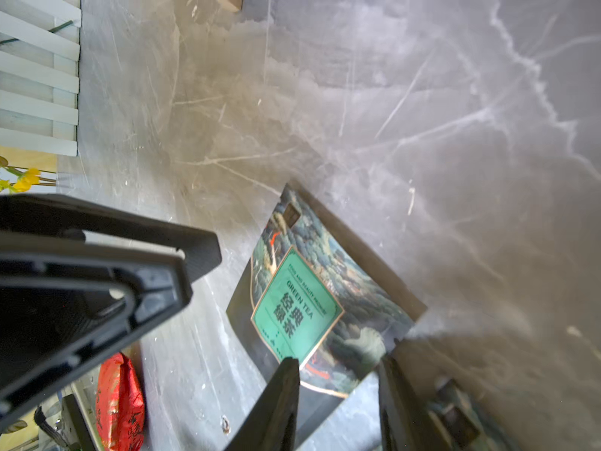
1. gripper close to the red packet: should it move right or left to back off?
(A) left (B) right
(B) right
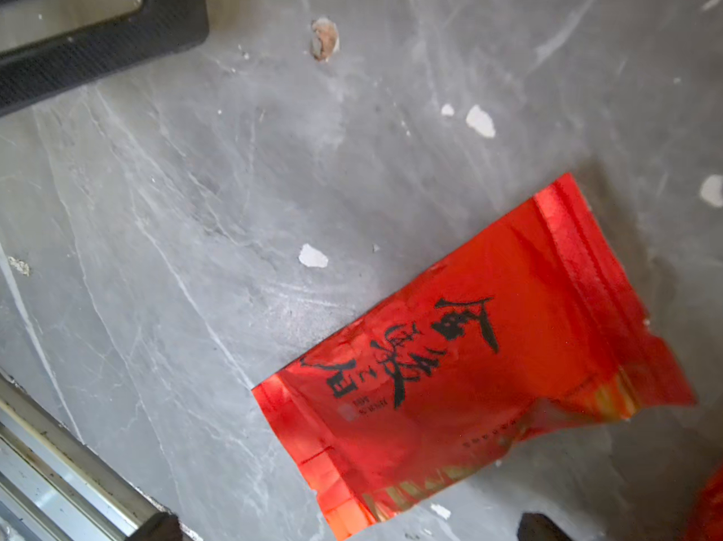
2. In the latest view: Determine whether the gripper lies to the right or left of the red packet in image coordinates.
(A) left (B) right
(A) left
